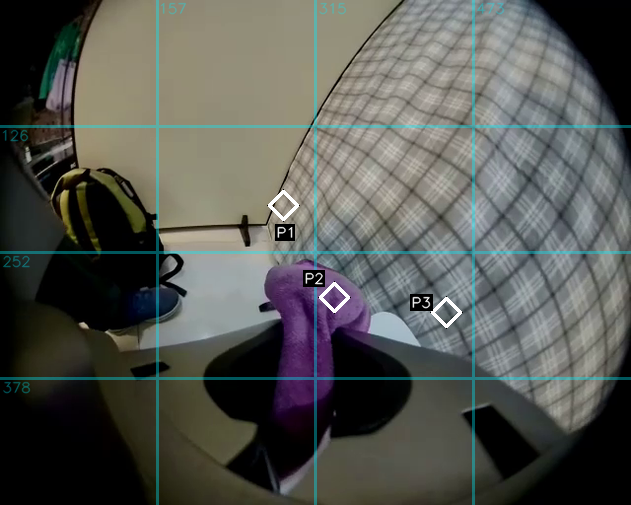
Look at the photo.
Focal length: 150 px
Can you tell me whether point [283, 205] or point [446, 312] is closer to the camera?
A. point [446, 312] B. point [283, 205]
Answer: A. point [446, 312]
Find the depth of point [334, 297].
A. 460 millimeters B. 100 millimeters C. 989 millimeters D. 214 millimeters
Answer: B. 100 millimeters
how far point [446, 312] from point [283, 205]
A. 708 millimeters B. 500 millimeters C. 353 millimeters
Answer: A. 708 millimeters
